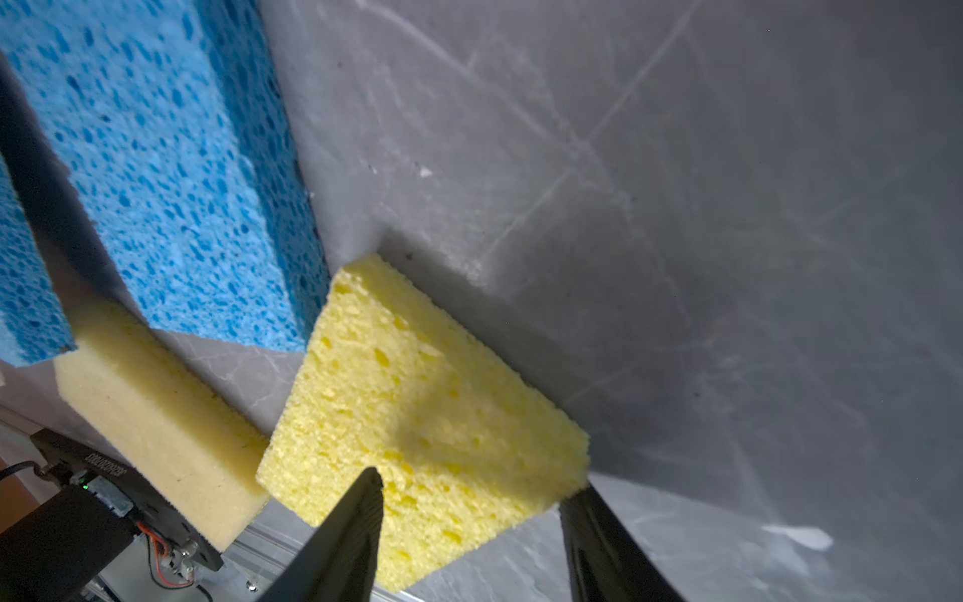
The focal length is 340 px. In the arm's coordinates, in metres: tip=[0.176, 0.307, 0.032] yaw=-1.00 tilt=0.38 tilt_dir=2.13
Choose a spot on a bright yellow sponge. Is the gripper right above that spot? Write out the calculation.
Bright yellow sponge: at (417, 397)
Going straight down, the gripper lands at: (466, 484)
Error right in the image ≈ -0.013 m
Error up in the image ≈ 0.025 m
Image right, in the arm's axes = (cos(yaw), sin(yaw)) = (cos(-1.00), sin(-1.00)) = (0.540, -0.841)
Image up, in the arm's axes = (-sin(yaw), cos(yaw)) = (0.841, 0.540)
Move = error right × image right + error up × image up = -0.013 × (0.540, -0.841) + 0.025 × (0.841, 0.540) = (0.014, 0.024) m
Target = tip + move = (0.176, 0.307) + (0.014, 0.024) = (0.190, 0.331) m
Distance to move = √(0.014² + 0.024²) = 0.028 m
Lined up (within 0.02 m)? 0.028 ≥ 0.02, so no
